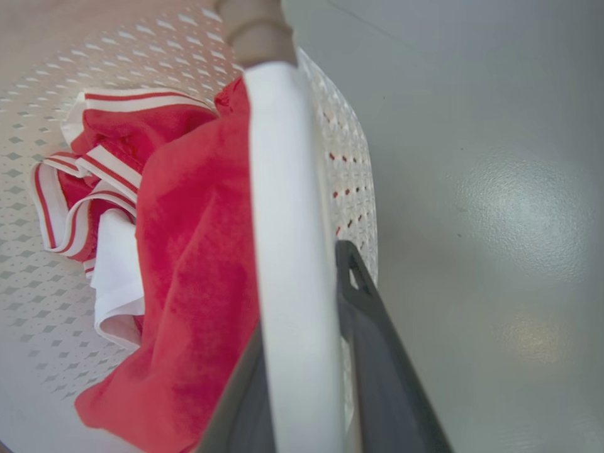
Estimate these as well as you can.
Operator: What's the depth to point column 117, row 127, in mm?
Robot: 193
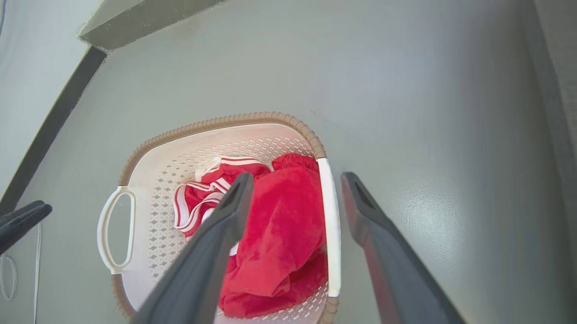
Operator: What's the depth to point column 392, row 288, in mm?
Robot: 60
